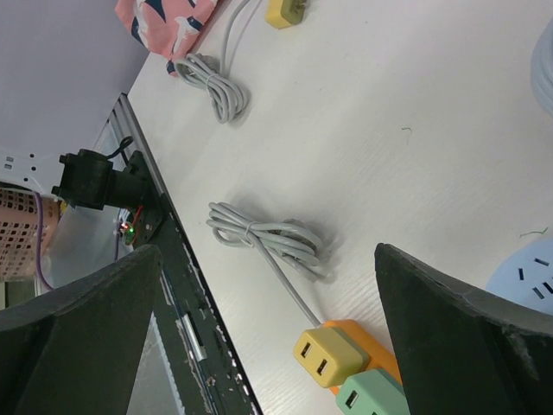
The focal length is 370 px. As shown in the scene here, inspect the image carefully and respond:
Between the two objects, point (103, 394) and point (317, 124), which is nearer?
point (103, 394)

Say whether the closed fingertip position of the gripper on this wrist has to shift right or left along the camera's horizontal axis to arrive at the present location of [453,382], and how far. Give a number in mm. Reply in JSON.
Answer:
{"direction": "right", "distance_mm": 45}

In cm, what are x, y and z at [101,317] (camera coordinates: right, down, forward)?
(-4.6, 2.9, 9.7)

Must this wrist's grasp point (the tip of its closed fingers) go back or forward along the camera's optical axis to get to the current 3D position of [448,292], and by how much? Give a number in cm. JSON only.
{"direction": "back", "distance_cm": 5.5}

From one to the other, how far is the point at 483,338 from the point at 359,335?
26.0cm

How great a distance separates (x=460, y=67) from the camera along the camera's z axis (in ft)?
1.055

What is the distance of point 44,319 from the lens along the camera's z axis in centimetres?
7.5

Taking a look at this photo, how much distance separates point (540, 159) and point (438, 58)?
0.128 meters

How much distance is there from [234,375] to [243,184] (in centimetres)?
23.3

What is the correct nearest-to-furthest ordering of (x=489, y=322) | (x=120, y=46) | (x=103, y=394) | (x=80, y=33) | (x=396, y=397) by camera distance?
(x=489, y=322) → (x=103, y=394) → (x=396, y=397) → (x=80, y=33) → (x=120, y=46)

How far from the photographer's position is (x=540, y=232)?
261 mm

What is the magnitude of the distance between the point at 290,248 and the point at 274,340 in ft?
0.372

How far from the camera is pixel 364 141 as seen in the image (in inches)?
14.73

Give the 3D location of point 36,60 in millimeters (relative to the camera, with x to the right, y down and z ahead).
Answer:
(-475, -290, 726)

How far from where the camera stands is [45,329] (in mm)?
73

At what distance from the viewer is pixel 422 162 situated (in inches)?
12.92

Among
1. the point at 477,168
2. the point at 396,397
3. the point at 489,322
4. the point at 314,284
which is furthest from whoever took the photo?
the point at 314,284

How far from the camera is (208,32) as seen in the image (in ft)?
2.058

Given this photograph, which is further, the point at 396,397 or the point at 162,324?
the point at 162,324

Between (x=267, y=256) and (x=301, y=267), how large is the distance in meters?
0.042

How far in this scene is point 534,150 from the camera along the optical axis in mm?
272

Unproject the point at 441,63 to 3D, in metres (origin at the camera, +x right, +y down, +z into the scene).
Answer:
(0.147, -0.128, 0.333)

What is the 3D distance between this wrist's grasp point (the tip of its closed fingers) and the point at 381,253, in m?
0.045

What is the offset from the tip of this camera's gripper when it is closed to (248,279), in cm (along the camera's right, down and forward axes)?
(-2.9, 6.9, 29.7)

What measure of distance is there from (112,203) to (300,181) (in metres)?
0.363

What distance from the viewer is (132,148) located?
2.421 feet

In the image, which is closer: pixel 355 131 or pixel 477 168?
pixel 477 168
